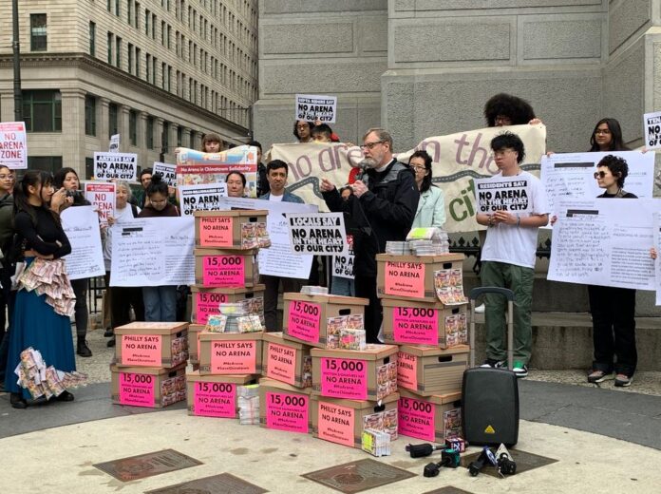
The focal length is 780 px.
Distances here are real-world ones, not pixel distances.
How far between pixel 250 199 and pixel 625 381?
3.76 meters

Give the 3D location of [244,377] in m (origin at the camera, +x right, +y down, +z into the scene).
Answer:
(-0.67, 1.02, 6.07)

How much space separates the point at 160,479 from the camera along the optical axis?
4.62 meters

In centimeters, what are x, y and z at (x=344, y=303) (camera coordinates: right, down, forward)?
(10, 40, 557)

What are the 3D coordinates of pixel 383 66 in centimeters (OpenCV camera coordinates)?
(88, -300, 1298)

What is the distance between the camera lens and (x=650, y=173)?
7086mm

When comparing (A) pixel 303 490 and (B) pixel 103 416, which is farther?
(B) pixel 103 416

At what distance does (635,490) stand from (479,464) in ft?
2.90

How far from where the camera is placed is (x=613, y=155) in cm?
703

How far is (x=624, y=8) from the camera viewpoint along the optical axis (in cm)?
998

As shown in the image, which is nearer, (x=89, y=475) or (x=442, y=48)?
(x=89, y=475)

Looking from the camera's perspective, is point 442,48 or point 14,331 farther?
point 442,48

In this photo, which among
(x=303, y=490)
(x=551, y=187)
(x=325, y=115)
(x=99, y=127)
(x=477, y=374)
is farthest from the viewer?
(x=99, y=127)

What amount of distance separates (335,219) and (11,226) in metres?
3.10

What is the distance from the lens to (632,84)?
9.45 m

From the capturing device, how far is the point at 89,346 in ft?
31.2

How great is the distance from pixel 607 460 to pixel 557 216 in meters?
2.95

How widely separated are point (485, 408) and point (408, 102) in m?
6.92

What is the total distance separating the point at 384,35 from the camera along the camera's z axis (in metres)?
13.0

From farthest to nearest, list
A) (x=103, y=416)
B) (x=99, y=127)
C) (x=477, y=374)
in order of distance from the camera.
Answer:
(x=99, y=127), (x=103, y=416), (x=477, y=374)

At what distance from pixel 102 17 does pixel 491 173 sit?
167 ft

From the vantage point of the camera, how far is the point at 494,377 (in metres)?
5.16

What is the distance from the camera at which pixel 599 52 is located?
1095 centimetres
